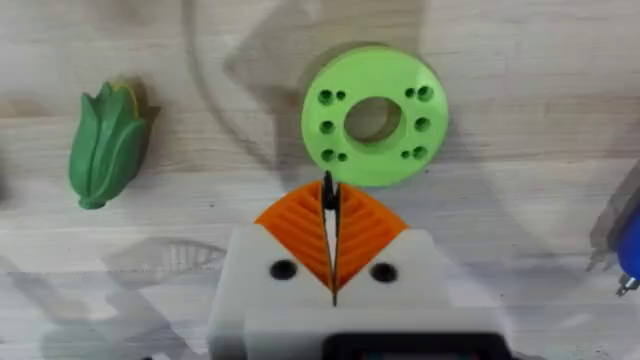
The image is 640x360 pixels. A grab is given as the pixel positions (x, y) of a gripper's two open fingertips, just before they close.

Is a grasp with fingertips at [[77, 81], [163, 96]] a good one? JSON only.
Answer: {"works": true}

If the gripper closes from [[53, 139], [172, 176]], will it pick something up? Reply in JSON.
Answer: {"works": true}

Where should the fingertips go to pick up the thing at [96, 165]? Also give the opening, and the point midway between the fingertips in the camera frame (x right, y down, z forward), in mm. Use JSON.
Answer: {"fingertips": [[72, 126], [159, 161]], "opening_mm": 57, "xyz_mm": [-138, -20, 242]}

